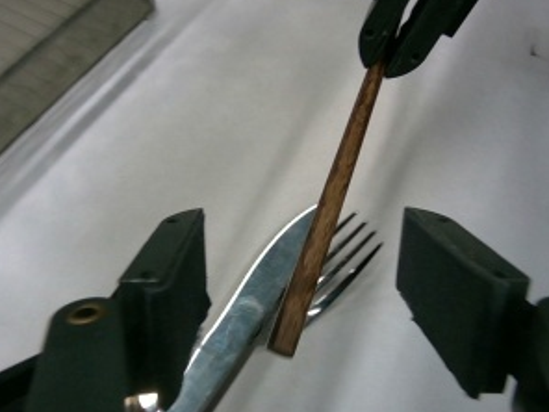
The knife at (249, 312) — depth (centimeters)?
15.4
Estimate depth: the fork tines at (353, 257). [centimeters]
16.9
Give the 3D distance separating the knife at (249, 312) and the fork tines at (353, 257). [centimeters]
4.9
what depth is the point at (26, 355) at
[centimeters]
15.2
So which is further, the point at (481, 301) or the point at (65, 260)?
point at (65, 260)
